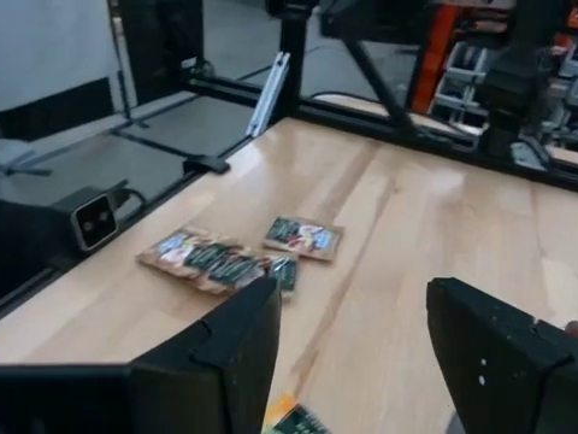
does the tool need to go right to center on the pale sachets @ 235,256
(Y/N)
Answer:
N
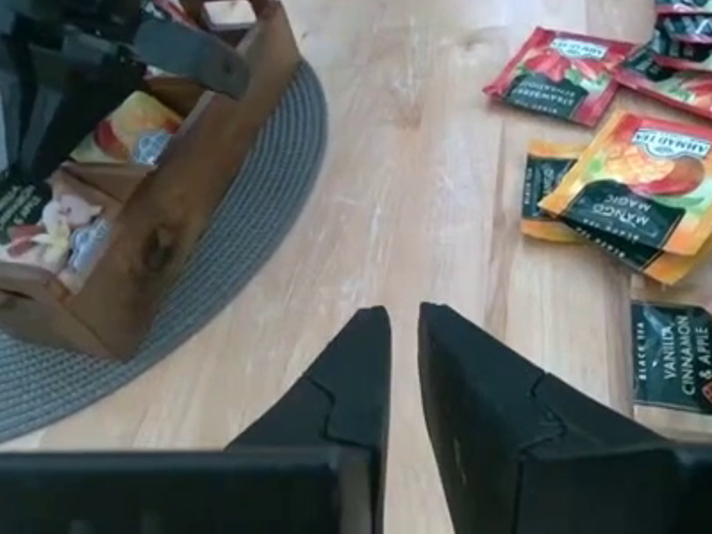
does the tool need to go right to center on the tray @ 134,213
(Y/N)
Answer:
N
